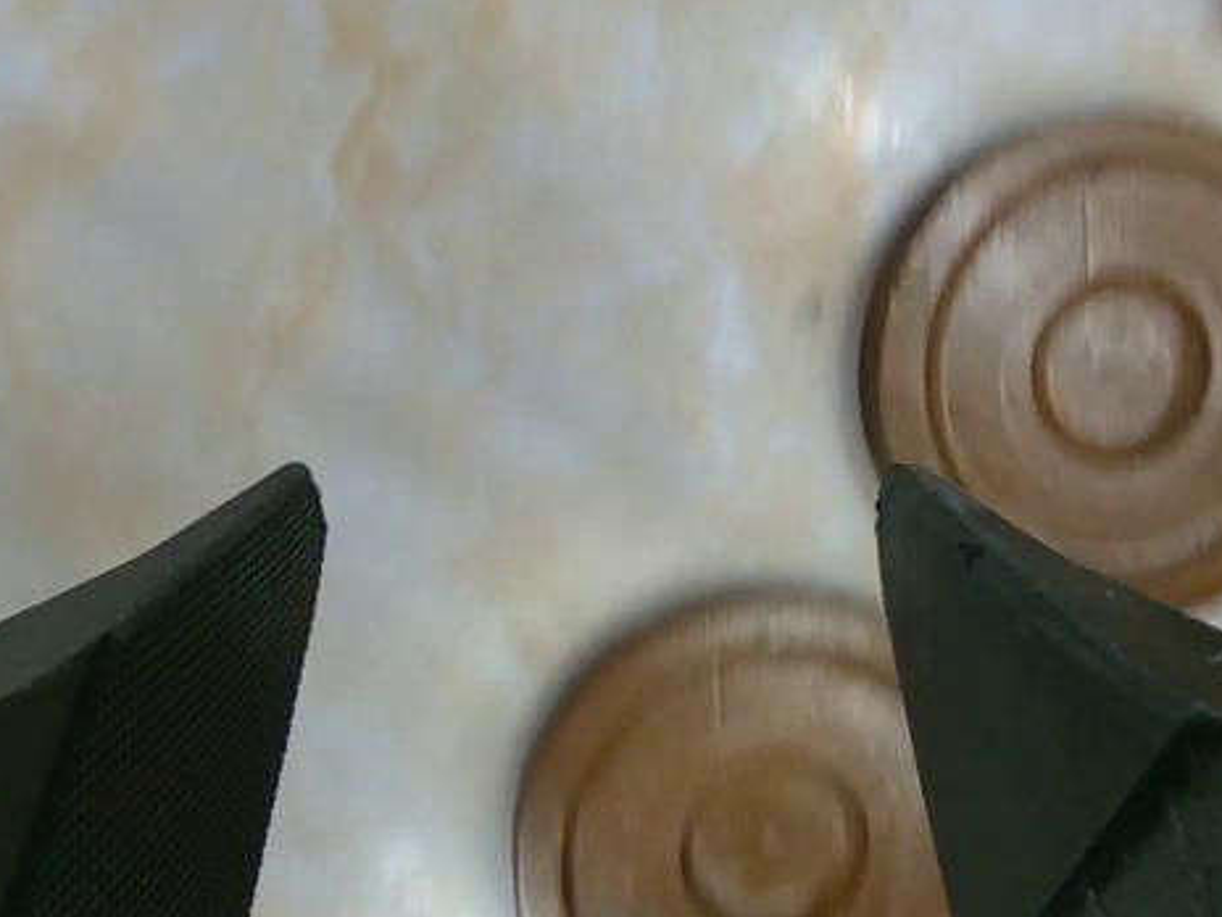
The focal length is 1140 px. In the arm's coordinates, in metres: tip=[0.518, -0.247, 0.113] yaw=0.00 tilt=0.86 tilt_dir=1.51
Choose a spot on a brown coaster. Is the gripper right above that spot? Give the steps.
Brown coaster: at (1117, 306)
Spot straight below the gripper: (565, 437)
Gap right in the image ≈ 0.116 m
Gap up in the image ≈ 0.028 m
Image right, in the arm's axes = (cos(yaw), sin(yaw)) = (cos(0.00), sin(0.00)) = (1.000, 0.000)
Image up, in the arm's axes = (-sin(yaw), cos(yaw)) = (0.000, 1.000)
Move = gap right × image right + gap up × image up = 0.116 × (1.000, 0.000) + 0.028 × (0.000, 1.000) = (0.116, 0.028) m
Target = tip + move = (0.518, -0.247) + (0.116, 0.028) = (0.634, -0.219) m
Distance to move = √(0.116² + 0.028²) = 0.119 m
Lined up (within 0.02 m)? 0.119 ≥ 0.02, so no
